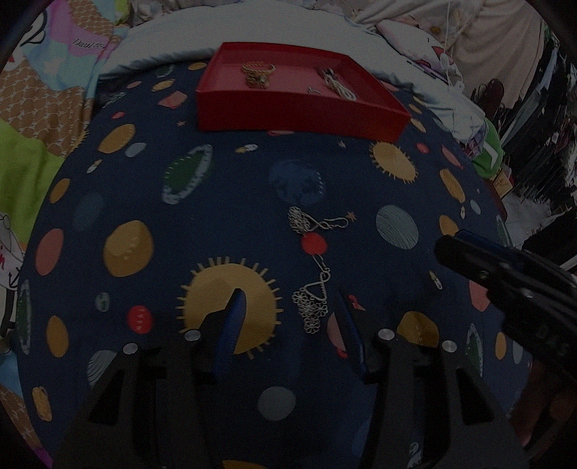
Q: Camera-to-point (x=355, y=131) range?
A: 0.233 meters
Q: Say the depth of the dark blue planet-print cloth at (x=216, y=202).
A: 0.171 meters
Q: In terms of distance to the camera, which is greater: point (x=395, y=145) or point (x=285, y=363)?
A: point (x=395, y=145)
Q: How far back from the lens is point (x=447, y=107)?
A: 0.445 meters
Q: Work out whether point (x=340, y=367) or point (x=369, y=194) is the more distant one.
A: point (x=369, y=194)
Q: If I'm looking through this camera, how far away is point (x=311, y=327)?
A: 0.138 meters
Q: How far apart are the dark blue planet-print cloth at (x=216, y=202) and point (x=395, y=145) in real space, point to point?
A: 0.237 meters
